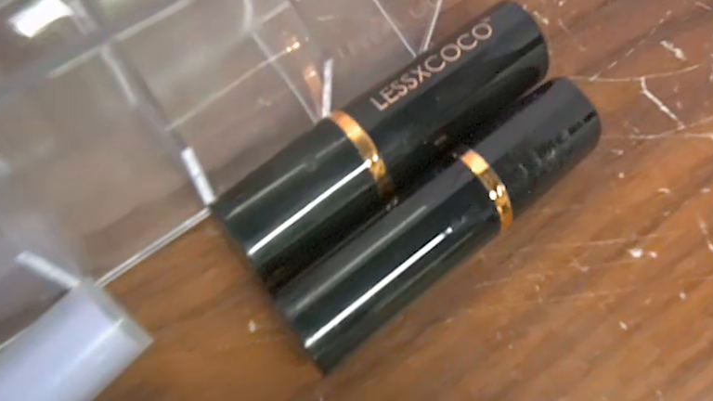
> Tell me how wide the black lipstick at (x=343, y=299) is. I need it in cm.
1.7 cm, roughly.
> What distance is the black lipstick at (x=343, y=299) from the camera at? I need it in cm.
About 12.3 cm from the camera.
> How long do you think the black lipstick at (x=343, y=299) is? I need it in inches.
About 3.2 in.
